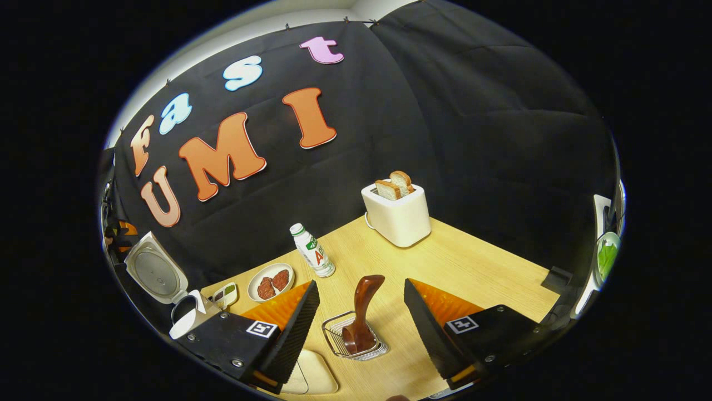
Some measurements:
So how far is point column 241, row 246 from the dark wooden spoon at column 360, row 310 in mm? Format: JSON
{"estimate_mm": 731}

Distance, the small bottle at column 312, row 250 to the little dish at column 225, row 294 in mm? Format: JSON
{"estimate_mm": 499}

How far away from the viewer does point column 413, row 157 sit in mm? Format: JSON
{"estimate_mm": 819}

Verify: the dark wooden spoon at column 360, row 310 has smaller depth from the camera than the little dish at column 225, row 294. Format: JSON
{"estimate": true}

